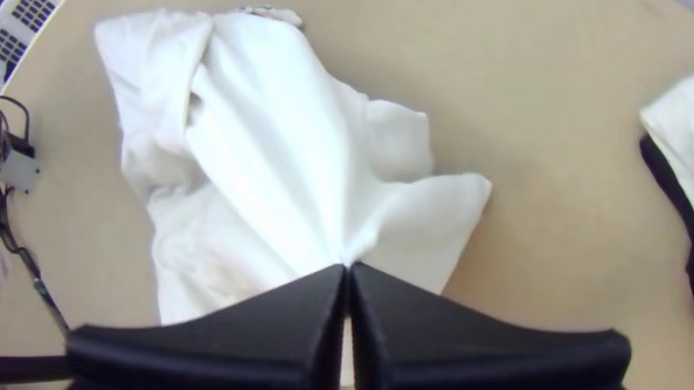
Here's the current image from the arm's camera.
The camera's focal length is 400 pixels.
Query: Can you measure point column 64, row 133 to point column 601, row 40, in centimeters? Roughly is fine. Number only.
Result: 70
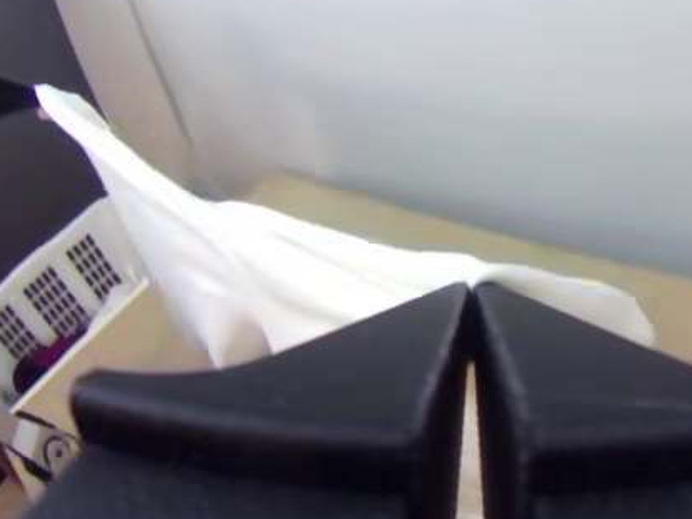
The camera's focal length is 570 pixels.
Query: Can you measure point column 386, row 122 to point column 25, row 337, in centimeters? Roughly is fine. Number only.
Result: 100
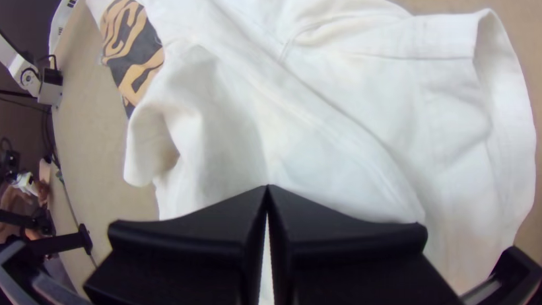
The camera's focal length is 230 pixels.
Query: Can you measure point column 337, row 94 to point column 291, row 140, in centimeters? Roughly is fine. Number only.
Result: 3
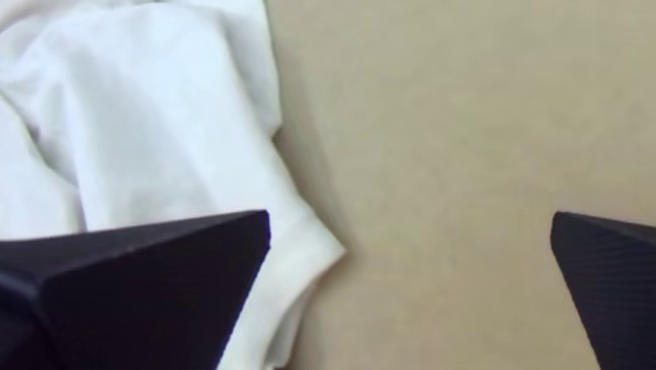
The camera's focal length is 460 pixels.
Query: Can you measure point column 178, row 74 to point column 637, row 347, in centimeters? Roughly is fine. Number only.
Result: 24
